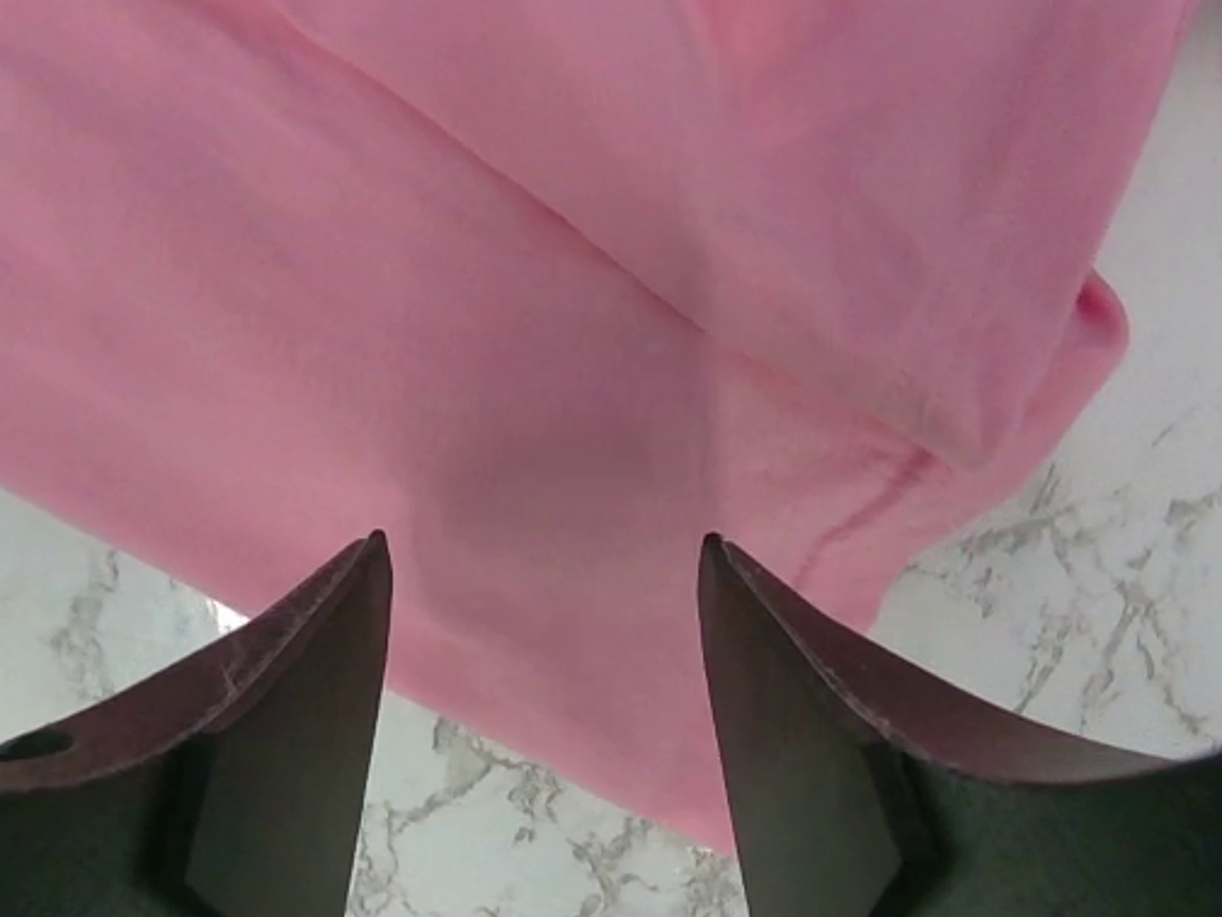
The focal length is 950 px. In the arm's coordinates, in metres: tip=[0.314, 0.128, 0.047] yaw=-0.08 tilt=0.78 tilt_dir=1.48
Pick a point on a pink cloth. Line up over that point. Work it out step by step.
Pink cloth: pixel (544, 212)
Spot straight below the gripper: (539, 526)
Offset right in the picture ≈ 0.001 m
Offset up in the picture ≈ 0.059 m
Picture right, in the arm's axes = (cos(yaw), sin(yaw)) = (cos(-0.08), sin(-0.08)) = (0.997, -0.080)
Picture up, in the arm's axes = (-sin(yaw), cos(yaw)) = (0.080, 0.997)
Move = offset right * picture right + offset up * picture up = 0.001 * (0.997, -0.080) + 0.059 * (0.080, 0.997) = (0.006, 0.059) m
New position = tip + move = (0.314, 0.128) + (0.006, 0.059) = (0.320, 0.187) m
Distance to move = sqrt(0.006^2 + 0.059^2) = 0.059 m
Lined up already (within 0.02 m)? 0.059 >= 0.02, so no
